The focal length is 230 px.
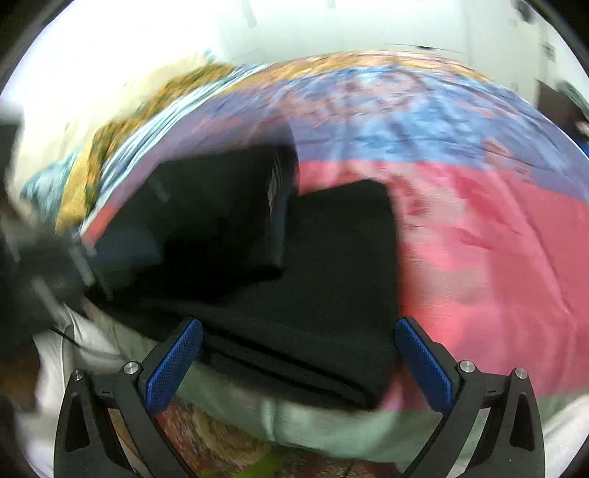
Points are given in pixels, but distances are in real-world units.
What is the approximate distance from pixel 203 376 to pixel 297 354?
69 millimetres

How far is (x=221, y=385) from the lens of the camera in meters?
0.11

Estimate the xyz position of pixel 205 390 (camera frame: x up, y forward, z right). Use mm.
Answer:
(-88, 115, -58)

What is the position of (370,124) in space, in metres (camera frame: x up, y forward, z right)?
(0.196, 0.295, 0.112)

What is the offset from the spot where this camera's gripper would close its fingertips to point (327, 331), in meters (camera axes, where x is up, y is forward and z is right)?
(-0.005, -0.018, 0.014)

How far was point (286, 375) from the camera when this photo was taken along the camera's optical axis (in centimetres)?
9.4

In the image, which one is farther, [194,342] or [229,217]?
[229,217]

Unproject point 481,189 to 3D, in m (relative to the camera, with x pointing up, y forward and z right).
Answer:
(0.065, 0.170, 0.190)

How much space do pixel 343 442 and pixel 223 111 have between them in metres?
0.75

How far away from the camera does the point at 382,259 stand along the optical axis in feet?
0.46

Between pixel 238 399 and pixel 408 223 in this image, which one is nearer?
pixel 238 399

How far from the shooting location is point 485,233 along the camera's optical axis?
0.460ft

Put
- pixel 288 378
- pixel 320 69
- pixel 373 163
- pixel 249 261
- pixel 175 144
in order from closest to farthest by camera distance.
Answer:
pixel 288 378
pixel 249 261
pixel 373 163
pixel 175 144
pixel 320 69

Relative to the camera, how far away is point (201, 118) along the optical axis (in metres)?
0.59

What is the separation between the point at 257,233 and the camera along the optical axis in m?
0.16

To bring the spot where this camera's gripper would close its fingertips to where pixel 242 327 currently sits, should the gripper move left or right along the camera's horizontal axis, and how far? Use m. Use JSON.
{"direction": "left", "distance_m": 0.028}

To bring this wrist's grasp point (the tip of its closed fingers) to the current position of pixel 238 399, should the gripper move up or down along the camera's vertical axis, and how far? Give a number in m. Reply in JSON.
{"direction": "down", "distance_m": 0.048}

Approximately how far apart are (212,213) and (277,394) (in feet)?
0.46

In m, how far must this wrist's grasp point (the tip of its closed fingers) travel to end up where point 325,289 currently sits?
0.02

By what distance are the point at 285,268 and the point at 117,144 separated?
3.088 ft

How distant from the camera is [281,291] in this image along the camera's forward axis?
0.443 feet

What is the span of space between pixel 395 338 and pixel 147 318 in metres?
0.17

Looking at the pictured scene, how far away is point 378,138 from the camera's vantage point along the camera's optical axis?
0.874ft

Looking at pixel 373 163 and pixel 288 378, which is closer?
pixel 288 378

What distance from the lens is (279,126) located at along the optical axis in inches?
14.39

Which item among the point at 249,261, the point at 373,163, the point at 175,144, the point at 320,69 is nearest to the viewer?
the point at 249,261

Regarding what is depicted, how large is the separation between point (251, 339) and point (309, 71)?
0.95 meters
